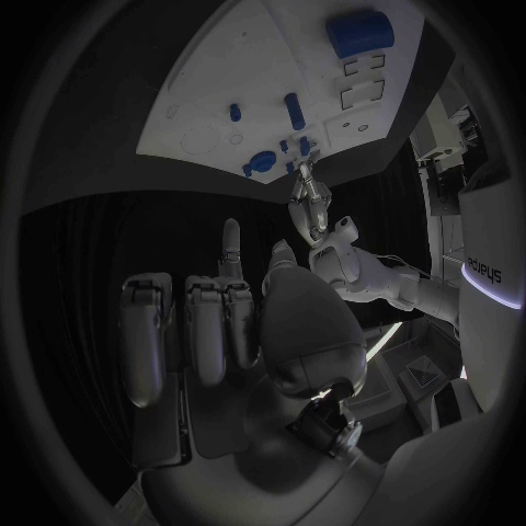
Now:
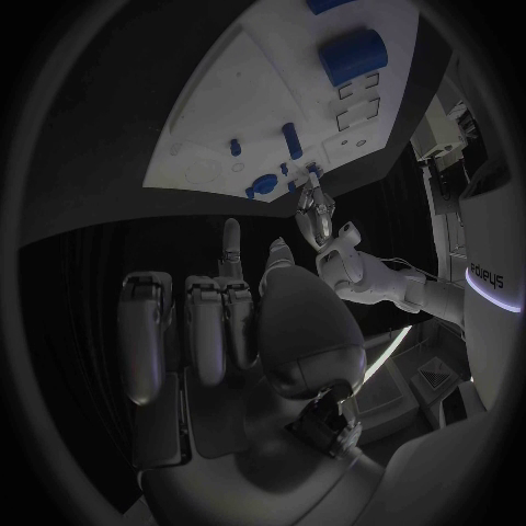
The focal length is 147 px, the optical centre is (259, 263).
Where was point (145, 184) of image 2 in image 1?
[138, 150]
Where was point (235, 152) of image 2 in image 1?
[234, 118]
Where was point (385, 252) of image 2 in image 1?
[380, 249]
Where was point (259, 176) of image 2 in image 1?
[257, 152]
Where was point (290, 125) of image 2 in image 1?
[294, 96]
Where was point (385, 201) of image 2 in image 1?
[381, 197]
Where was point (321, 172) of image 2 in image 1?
[321, 156]
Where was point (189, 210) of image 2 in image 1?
[183, 185]
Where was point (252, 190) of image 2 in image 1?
[250, 167]
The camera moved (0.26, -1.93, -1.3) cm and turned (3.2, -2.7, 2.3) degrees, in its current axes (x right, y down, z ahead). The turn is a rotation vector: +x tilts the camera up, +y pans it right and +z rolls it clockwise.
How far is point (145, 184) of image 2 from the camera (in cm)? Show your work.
Match in image 1: (138, 150)
Lens distortion: too large to triangulate
Estimated depth: about 18.0 cm
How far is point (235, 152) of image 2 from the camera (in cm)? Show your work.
Match in image 1: (234, 118)
Lens distortion: too large to triangulate
Estimated depth: about 16.3 cm
